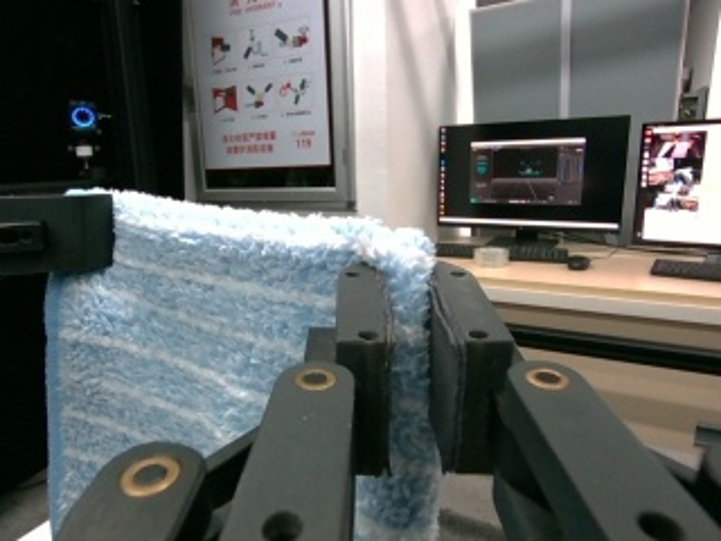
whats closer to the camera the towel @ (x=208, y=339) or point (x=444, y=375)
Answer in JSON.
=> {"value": "point (x=444, y=375)"}
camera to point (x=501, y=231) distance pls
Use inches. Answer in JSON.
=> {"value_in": 72.9}
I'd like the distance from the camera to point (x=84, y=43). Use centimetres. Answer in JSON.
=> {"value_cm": 141.7}
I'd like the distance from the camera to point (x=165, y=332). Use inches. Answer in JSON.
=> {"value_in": 6.0}
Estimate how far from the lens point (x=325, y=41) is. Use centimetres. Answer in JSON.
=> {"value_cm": 140.9}
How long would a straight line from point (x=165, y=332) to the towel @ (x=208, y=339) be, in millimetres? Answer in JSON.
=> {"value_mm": 19}
